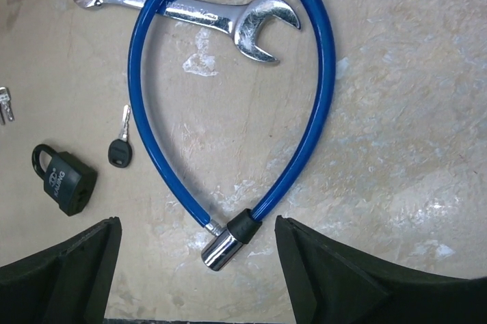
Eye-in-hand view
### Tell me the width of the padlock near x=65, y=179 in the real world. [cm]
5.3cm

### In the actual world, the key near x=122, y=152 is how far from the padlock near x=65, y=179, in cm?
6.9cm

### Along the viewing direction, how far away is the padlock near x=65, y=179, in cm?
31.0cm

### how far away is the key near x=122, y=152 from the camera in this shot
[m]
0.301m

